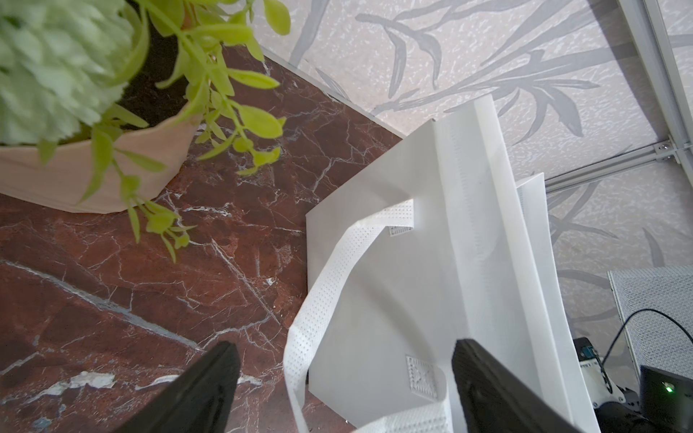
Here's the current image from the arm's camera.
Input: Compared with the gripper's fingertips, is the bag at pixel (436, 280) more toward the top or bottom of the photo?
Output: top
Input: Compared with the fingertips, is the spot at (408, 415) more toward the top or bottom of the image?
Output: bottom
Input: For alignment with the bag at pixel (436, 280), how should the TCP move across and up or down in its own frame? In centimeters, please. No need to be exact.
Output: 6 right, 3 down
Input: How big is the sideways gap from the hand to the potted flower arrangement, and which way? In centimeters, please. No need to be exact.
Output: 7 left
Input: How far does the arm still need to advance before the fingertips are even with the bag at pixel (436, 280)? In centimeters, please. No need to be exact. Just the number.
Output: 7
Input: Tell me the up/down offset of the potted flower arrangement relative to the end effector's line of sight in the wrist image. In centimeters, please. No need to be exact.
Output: 10 up
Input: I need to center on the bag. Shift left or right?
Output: right
